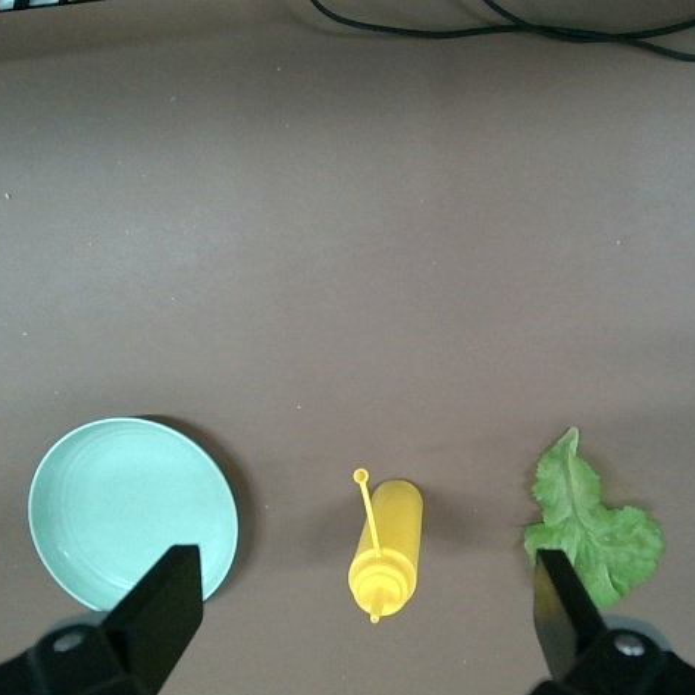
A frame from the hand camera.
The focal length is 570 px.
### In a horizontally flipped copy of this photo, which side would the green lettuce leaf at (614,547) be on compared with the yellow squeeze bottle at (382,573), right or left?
left

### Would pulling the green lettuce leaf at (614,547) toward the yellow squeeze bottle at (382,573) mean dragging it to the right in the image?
no

